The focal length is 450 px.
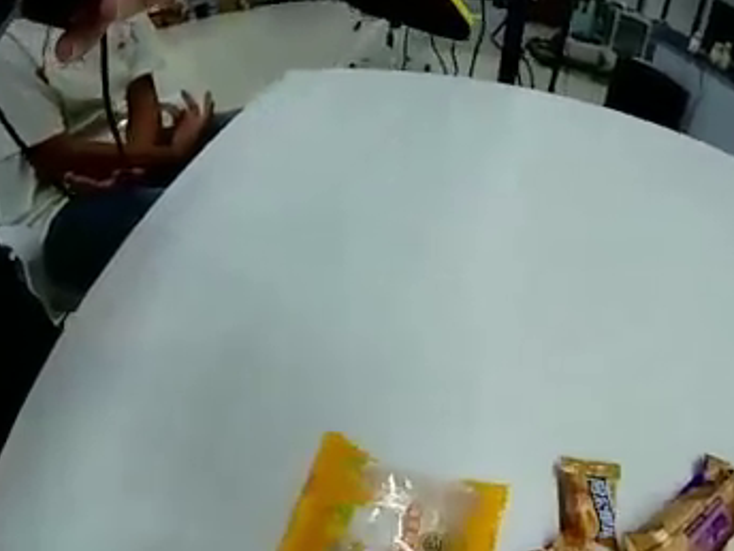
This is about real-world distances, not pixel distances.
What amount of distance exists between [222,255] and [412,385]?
14.1cm

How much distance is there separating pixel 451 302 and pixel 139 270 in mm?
185

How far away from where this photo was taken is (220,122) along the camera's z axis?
87.0 cm

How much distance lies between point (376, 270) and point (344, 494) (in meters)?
0.134

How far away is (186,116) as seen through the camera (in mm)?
888

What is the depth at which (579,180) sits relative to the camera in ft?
1.117

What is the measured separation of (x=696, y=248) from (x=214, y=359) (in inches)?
13.56

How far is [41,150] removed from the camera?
61.1 centimetres

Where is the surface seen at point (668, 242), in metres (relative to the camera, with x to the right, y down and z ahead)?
(0.224, -0.038, 0.286)

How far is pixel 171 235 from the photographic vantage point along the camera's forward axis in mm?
278

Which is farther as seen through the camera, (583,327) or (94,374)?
(583,327)

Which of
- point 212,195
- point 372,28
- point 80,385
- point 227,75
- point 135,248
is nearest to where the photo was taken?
point 80,385

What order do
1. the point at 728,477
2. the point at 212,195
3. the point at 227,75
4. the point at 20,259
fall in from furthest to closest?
the point at 227,75, the point at 20,259, the point at 212,195, the point at 728,477

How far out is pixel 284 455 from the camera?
0.539 ft

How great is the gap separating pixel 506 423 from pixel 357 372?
0.069 meters

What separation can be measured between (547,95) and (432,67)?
9.051 ft

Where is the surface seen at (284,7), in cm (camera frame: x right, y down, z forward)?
(-97.8, -329.7, 468.6)

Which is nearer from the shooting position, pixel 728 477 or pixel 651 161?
pixel 728 477

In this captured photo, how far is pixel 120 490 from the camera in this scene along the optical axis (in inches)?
5.92

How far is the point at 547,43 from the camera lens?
3572 millimetres

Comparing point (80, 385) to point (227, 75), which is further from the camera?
point (227, 75)

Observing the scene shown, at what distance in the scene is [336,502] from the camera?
5.26 inches

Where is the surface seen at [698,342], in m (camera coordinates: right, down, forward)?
(0.195, 0.028, 0.212)
